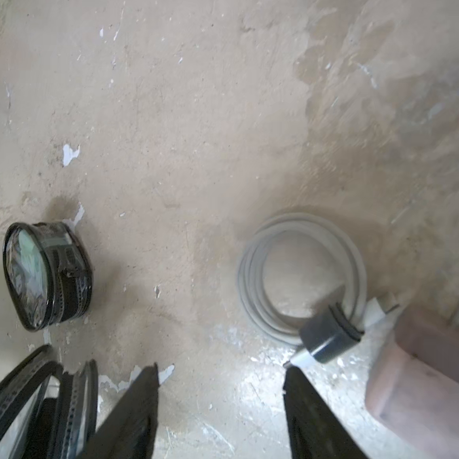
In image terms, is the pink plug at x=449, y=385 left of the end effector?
No
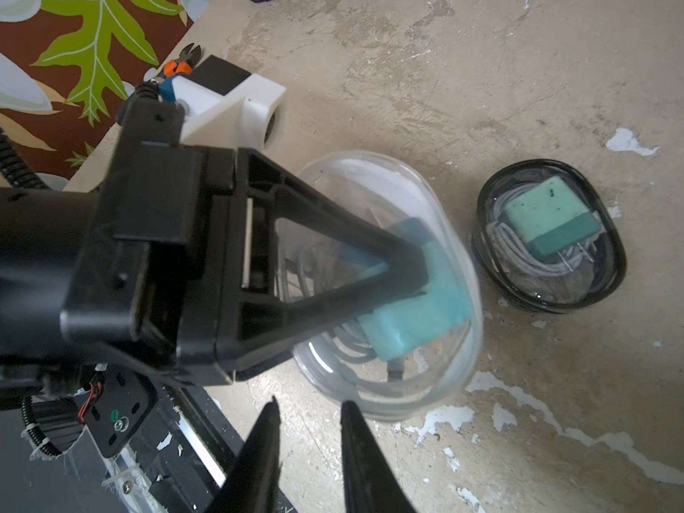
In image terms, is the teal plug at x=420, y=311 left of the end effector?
No
